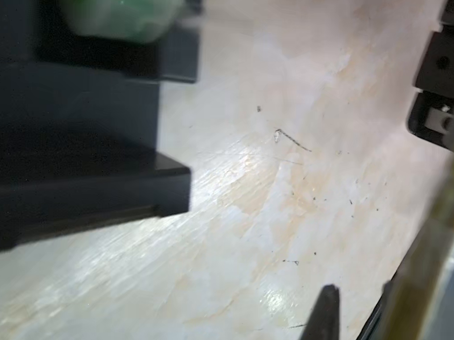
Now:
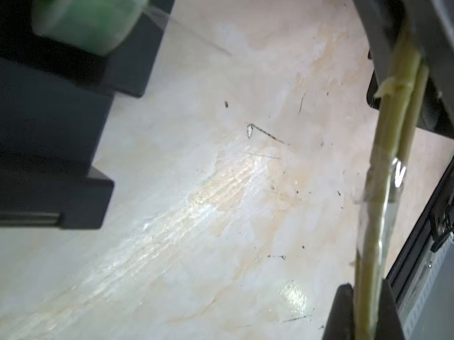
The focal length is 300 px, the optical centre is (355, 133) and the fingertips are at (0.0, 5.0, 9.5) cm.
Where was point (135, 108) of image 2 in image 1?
[178, 106]
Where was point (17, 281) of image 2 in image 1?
[56, 272]
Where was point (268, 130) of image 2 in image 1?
[293, 136]
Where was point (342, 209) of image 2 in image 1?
[353, 218]
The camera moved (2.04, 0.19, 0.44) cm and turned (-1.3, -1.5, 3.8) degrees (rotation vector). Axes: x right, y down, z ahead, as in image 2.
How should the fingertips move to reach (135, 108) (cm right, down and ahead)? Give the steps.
Same point in image 1: (178, 106)
Lens distortion: small
Without the rotation = (178, 106) rotated by (1.3, 1.5, -3.8) degrees = (187, 111)
Parallax in x = 187 - 135 = 52 px
Pixels from centre = 187 - 355 = -168 px
Depth = (focal length × move right - pixels from centre × move ahead) / parallax = (300 × 2.04 - (-168) × 0.44) / 52 = (612 - (-73.92)) / 52 = 685.92 / 52 = 13.2 cm
Right of the camera = (x - centre x) × depth / focal length = (135 - 355) × 13.2 / 300 = -9.7 cm
Down from the camera = (y - centre y) × depth / focal length = (108 - 133) × 13.2 / 300 = -1.1 cm
From the fingertips = (right, down, depth) - fingertips = (-9.7, -1.1, 13.2) - (0.0, 5.0, 9.5) = (-9.7, -6.1, 3.7) cm
Is that point where the fingertips would close? no
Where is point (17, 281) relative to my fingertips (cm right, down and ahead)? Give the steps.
Same point in image 1: (56, 272)
Lens distortion: small
Without the rotation = (56, 272) rotated by (1.3, 1.5, -3.8) degrees = (83, 279)
Parallax in x = 83 - 17 = 66 px
Pixels from centre = 83 - 355 = -272 px
Depth = (focal length × move right - pixels from centre × move ahead) / parallax = (300 × 2.04 - (-272) × 0.44) / 66 = (612 - (-119.68)) / 66 = 731.68 / 66 = 11.1 cm
Right of the camera ≈ -12.6 cm
Down from the camera ≈ 5.2 cm
From the fingertips = (right, down, depth) - fingertips = (-12.6, 5.2, 11.1) - (0.0, 5.0, 9.5) = (-12.6, 0.2, 1.6) cm
Is that point where the fingertips would close? no
